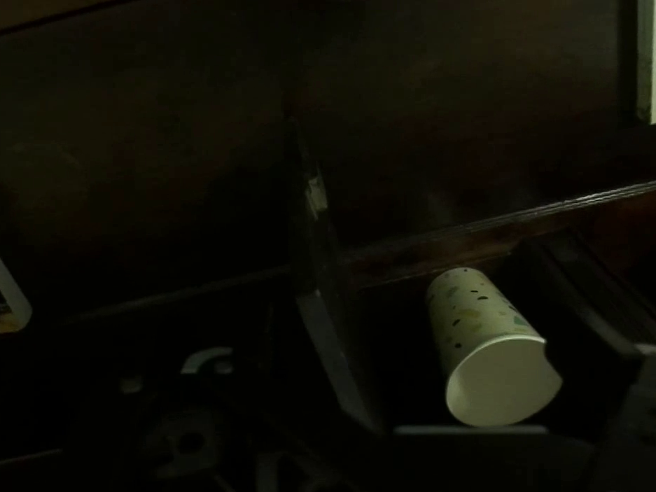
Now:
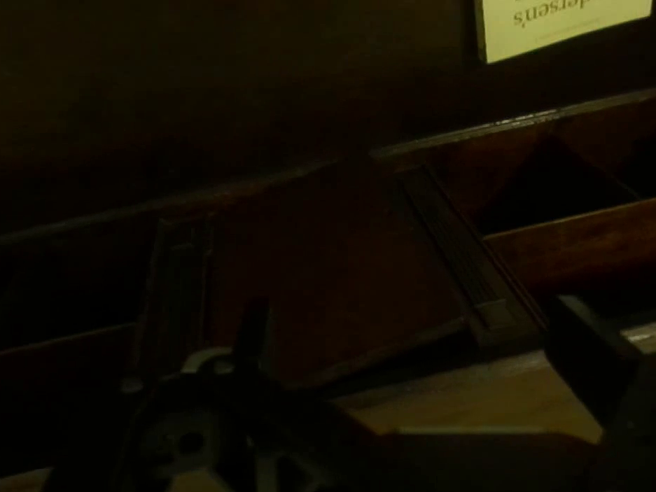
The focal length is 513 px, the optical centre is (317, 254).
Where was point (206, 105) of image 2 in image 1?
[345, 173]
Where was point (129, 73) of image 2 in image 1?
[273, 144]
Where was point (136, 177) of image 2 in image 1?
[268, 244]
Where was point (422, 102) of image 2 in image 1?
[570, 163]
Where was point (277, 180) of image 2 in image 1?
[410, 245]
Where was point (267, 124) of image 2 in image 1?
[404, 189]
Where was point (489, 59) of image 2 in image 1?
[654, 119]
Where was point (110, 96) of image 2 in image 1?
[252, 167]
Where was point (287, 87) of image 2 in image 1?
[429, 152]
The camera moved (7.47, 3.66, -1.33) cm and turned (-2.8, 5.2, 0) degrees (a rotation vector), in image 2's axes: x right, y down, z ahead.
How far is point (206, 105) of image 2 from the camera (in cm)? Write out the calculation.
In image 1: (345, 173)
Lens distortion: small
With the camera's turn undone = (345, 173) rotated by (2.8, -5.2, 0) degrees = (298, 147)
Shift in x = 298 - 206 = 92 px
Pixels from centre = 298 - 317 = -19 px
Depth = (focal length * move right - pixels from centre * move ahead) / shift = (513 * 7.47 - (-19) * (-1.33)) / 92 = (3832.11 - 25.27) / 92 = 3806.84 / 92 = 41.4 cm
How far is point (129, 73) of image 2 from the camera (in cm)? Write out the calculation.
In image 1: (273, 144)
Lens distortion: small
With the camera's turn undone = (273, 144) rotated by (2.8, -5.2, 0) degrees = (225, 116)
Shift in x = 225 - 129 = 96 px
Pixels from centre = 225 - 317 = -92 px
Depth = (focal length * move right - pixels from centre * move ahead) / shift = (513 * 7.47 - (-92) * (-1.33)) / 96 = (3832.11 - 122.36) / 96 = 3709.75 / 96 = 38.6 cm
